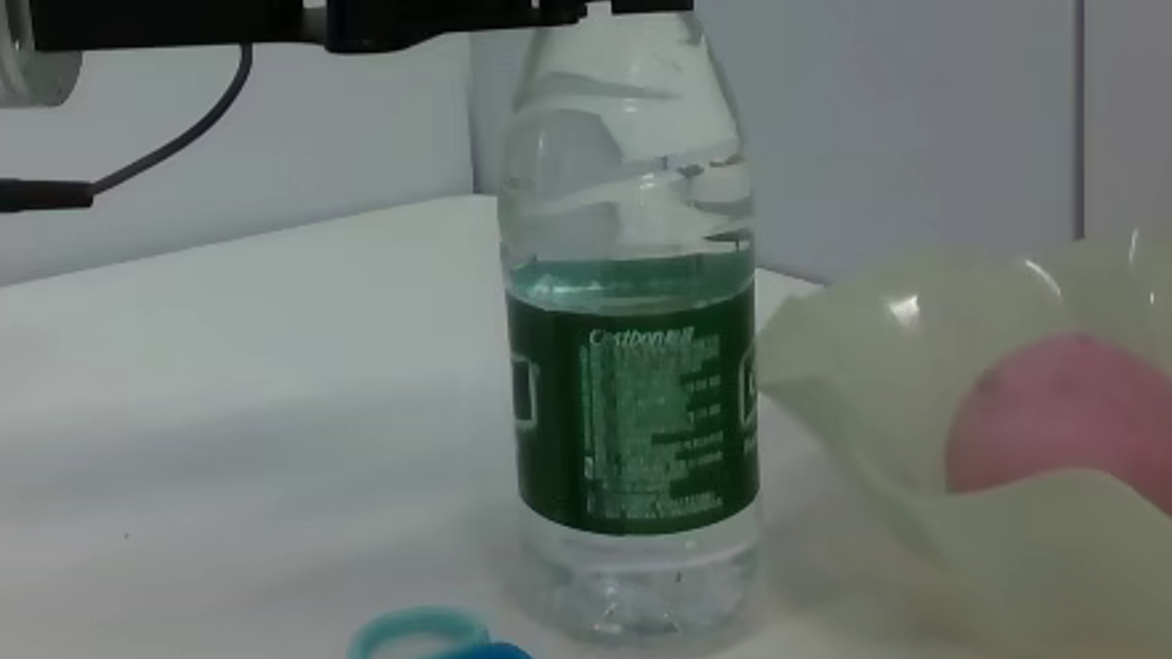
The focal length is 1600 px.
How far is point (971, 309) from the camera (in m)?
0.479
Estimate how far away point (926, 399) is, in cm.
45.1
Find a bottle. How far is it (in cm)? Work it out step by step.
Pixel: (628, 243)
Edges: (618, 16), (642, 640)
Size in the image = sqrt((642 - 618)^2 + (640 - 16)^2) = 624 px
Physical size ≈ 14.5 cm
Distance = focal length * physical size / size in the image = 1600 * 14.5 / 624 = 37.2 cm
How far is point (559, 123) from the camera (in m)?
0.361
